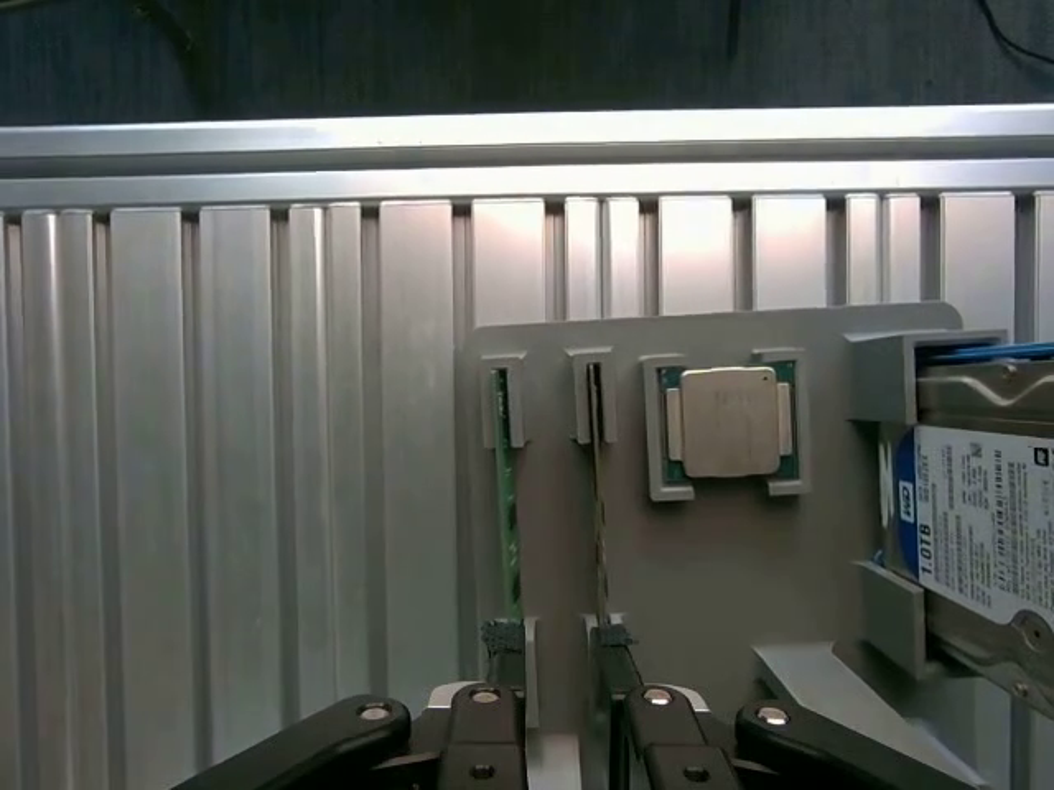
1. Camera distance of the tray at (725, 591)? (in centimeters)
Roughly 27.2 cm.
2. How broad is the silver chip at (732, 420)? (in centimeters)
Roughly 3.8 cm.
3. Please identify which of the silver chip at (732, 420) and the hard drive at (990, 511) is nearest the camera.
The hard drive.
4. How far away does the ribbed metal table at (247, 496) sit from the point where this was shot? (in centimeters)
Roughly 28.3 cm.
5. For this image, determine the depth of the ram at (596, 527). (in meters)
Roughly 0.267 m.
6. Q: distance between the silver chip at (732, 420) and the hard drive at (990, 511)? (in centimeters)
Roughly 8.9 cm.
